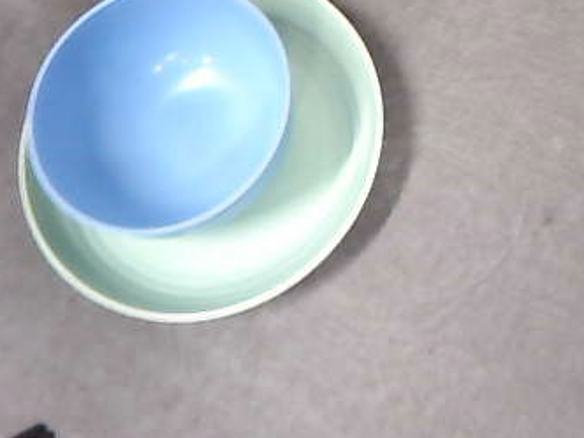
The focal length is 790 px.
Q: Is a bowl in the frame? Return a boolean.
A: true
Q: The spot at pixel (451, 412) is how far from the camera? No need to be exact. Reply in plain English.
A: I'd estimate 15 inches.
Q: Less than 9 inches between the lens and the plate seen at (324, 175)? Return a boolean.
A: false
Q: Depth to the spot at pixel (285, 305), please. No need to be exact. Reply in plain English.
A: Depth: 16 inches.
